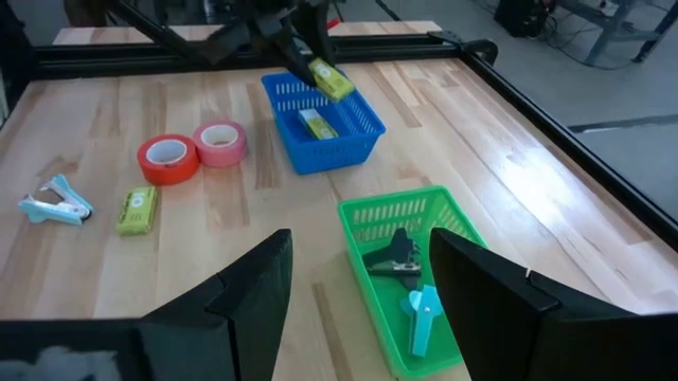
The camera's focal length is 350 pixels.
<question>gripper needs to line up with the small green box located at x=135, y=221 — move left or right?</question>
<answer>left</answer>
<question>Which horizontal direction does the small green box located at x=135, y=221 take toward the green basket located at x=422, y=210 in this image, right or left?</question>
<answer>right</answer>
